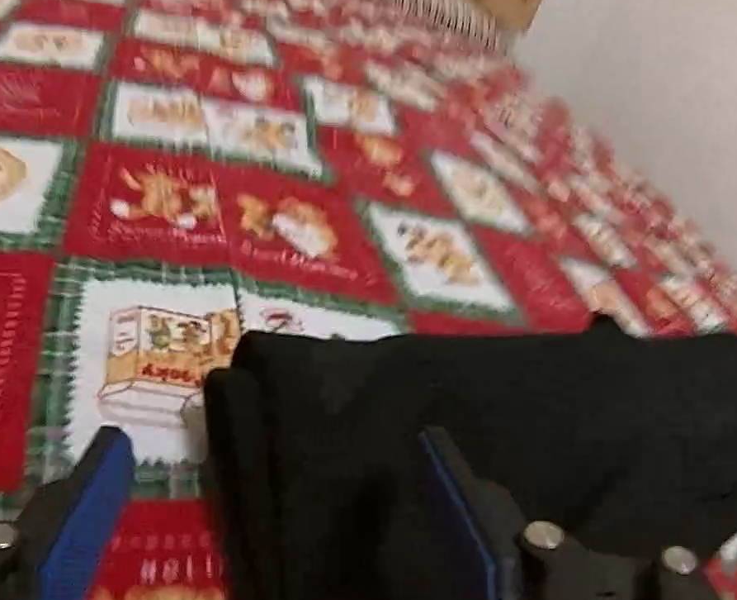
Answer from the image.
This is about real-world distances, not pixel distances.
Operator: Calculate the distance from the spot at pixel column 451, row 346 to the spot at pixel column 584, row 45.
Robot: 245.7 cm
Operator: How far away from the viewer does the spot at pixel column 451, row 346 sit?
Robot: 18.8 cm
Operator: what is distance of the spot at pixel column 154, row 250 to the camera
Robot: 18.8 cm
